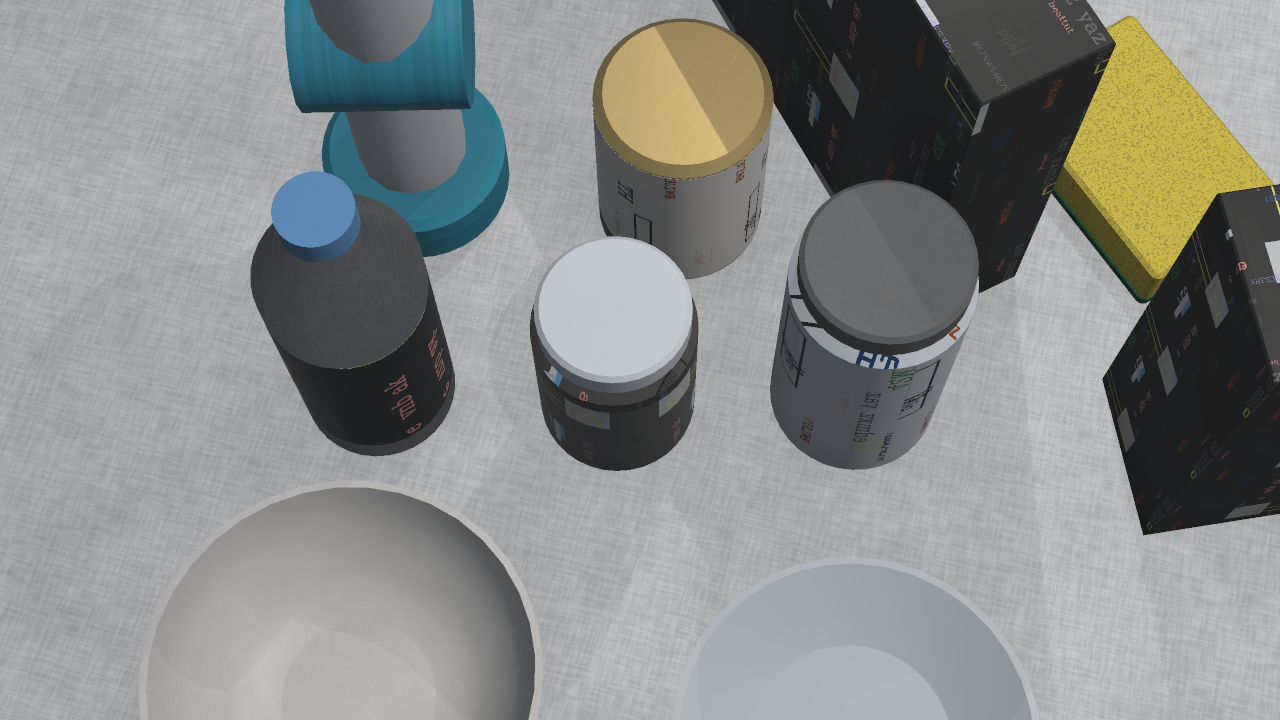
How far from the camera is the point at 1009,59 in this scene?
2.218ft

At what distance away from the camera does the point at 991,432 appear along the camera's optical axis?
0.84m

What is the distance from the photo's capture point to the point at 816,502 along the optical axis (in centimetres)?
83.3

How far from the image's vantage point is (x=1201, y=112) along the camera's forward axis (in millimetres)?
866

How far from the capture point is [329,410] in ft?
2.60

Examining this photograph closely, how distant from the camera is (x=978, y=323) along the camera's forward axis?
86.3 centimetres

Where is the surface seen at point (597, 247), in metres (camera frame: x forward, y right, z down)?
(0.757, -0.017, -0.044)

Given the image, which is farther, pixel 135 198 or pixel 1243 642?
pixel 135 198

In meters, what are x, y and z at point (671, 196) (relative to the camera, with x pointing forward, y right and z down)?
(0.788, 0.013, -0.067)

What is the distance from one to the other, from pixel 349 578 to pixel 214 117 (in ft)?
0.78

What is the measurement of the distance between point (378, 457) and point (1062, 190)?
330 mm

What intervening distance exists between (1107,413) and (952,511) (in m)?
0.08

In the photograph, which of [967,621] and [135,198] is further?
[135,198]

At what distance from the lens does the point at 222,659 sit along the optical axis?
2.602 feet

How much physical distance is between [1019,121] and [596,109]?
0.580 ft

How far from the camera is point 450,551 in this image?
79.5 cm
